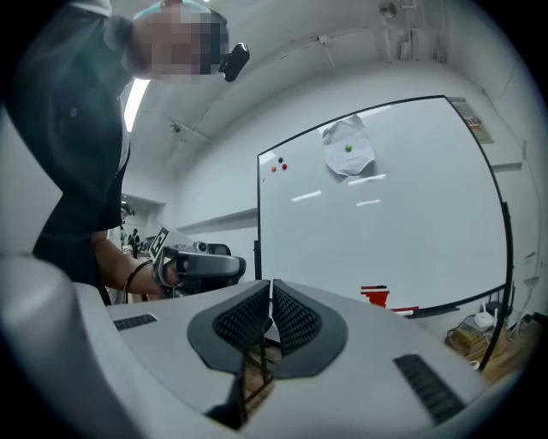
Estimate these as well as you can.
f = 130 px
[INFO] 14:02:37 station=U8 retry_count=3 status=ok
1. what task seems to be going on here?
Someone seems to be handling or setting up a hand-held gripper device near a whiteboard.
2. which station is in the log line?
station U8
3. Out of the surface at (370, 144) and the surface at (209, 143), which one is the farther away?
surface at (209, 143)
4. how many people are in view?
There's one person in view.
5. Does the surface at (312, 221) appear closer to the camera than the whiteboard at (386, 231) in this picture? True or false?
false
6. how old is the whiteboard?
can't tell from a photo
